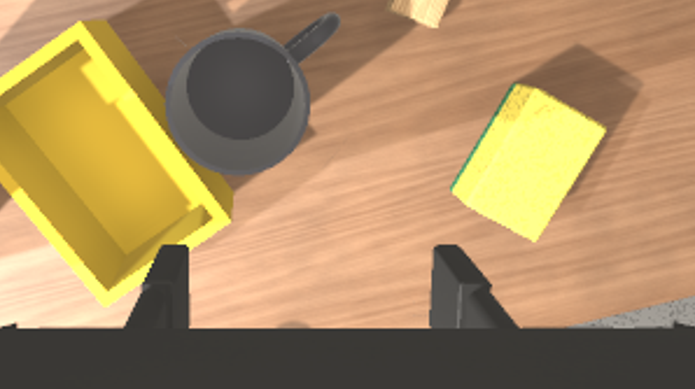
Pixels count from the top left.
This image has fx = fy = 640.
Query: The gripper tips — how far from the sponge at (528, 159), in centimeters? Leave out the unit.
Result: 29.3
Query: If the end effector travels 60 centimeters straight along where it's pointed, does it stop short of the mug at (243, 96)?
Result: No.
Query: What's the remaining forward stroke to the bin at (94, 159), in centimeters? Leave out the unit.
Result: 27.2
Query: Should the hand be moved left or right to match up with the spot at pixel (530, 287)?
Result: right
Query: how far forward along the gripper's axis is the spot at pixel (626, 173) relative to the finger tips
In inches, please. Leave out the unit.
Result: 11.4
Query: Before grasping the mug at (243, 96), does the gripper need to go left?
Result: Yes.
